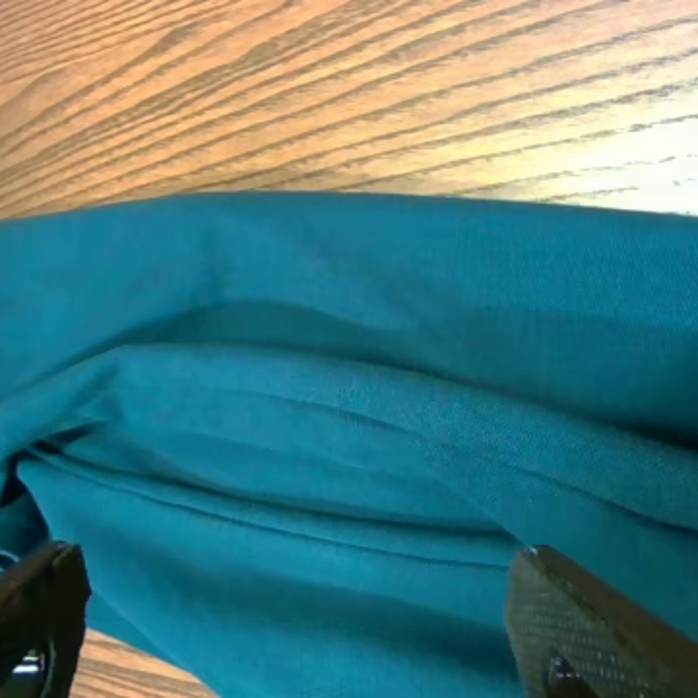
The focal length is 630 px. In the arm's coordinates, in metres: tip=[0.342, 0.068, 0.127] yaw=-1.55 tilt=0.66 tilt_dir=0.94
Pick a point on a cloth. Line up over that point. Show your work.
Cloth: pixel (307, 396)
Going straight down, the gripper lands at: (488, 450)
Offset right in the picture ~ -0.064 m
Offset up in the picture ~ 0.012 m
Picture right, in the arm's axes = (cos(yaw), sin(yaw)) = (cos(-1.55), sin(-1.55)) = (0.021, -1.000)
Picture up, in the arm's axes = (-sin(yaw), cos(yaw)) = (1.000, 0.021)
Move = offset right * picture right + offset up * picture up = -0.064 * (0.021, -1.000) + 0.012 * (1.000, 0.021) = (0.011, 0.064) m
Target = tip + move = (0.342, 0.068) + (0.011, 0.064) = (0.353, 0.132) m
Length of the move = sqrt(0.011**2 + 0.064**2) = 0.065 m
Lined up before moving (within 0.02 m)? 0.065 >= 0.02, so no
